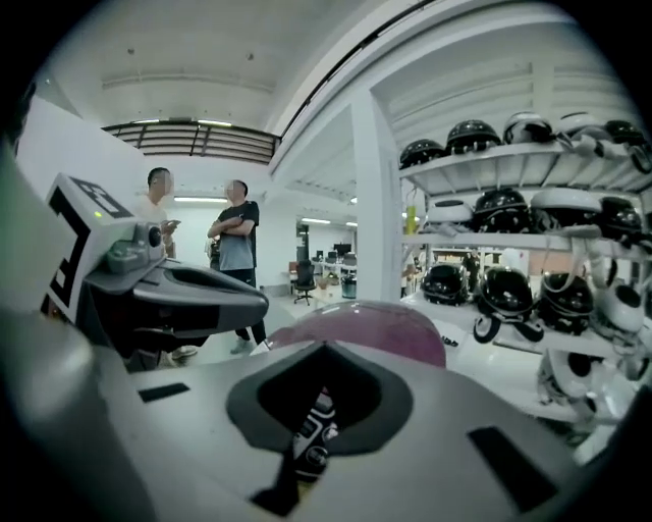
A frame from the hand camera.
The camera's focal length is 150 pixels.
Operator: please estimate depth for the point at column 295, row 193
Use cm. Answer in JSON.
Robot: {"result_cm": 341.8}
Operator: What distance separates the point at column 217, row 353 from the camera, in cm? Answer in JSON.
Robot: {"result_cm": 132.0}
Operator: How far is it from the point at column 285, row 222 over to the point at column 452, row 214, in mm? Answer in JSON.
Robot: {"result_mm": 4144}
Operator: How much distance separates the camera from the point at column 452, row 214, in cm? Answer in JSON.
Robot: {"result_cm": 64.9}
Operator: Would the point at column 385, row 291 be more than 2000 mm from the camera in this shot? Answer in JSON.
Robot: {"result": false}
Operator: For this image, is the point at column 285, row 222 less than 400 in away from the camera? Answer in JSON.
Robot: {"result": true}
